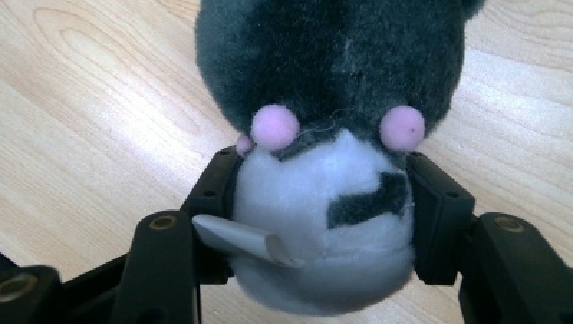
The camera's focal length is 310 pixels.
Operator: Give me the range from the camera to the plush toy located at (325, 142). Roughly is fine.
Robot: ~73 mm
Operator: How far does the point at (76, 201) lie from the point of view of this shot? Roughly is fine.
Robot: ~188 mm
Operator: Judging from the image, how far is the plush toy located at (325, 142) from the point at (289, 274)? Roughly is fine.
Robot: ~32 mm
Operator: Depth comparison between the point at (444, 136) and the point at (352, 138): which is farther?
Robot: the point at (444, 136)
